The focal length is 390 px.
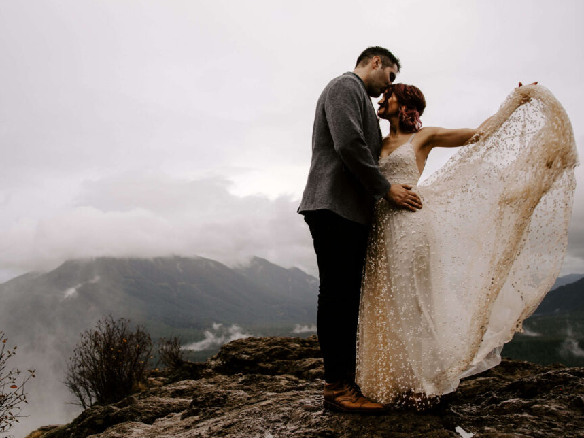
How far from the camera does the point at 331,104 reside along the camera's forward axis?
2.89 m

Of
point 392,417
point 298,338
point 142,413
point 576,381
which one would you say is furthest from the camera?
point 298,338

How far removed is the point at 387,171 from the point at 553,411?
6.42 ft

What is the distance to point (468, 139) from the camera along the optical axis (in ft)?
10.4

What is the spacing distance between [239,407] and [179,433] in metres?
0.56

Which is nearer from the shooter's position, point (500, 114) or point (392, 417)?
point (392, 417)

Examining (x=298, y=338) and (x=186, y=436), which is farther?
(x=298, y=338)

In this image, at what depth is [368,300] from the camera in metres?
2.99

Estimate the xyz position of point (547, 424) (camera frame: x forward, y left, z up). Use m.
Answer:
(2.45, -1.59, -1.27)

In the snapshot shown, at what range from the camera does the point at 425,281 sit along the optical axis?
2846 millimetres

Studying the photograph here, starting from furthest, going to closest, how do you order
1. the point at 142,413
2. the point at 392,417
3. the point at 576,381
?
the point at 142,413 → the point at 576,381 → the point at 392,417

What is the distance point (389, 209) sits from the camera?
2.96m

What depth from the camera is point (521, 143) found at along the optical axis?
3.00 meters

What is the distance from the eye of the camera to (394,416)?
262 cm

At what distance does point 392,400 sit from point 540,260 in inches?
60.0

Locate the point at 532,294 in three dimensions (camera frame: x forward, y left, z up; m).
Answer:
(2.91, -1.79, -0.56)

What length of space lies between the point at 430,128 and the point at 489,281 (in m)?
1.28

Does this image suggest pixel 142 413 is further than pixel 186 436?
Yes

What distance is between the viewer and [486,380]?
3.73m

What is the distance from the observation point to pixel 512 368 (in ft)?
14.9

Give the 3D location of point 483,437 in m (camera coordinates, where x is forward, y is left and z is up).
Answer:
(2.29, -1.11, -1.26)

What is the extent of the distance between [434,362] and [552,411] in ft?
2.65

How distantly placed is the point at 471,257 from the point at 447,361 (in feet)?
2.53
